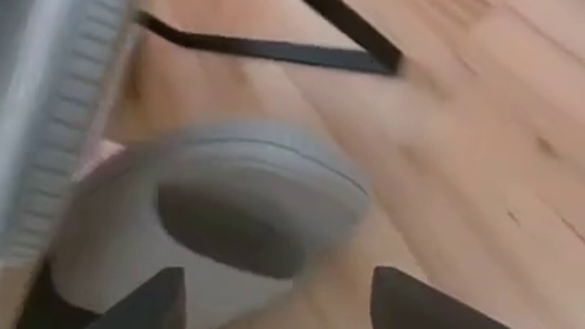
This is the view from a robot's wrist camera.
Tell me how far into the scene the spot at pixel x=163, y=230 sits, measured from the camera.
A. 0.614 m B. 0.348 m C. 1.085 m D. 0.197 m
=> D. 0.197 m
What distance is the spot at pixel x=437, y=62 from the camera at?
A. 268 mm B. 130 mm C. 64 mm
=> A. 268 mm
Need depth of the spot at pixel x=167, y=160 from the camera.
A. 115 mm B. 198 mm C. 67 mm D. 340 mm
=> B. 198 mm
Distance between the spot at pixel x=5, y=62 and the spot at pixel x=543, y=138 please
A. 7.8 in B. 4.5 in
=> A. 7.8 in
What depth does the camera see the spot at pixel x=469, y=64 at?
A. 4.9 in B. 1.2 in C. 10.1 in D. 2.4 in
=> C. 10.1 in
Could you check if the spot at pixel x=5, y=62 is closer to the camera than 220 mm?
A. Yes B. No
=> A. Yes
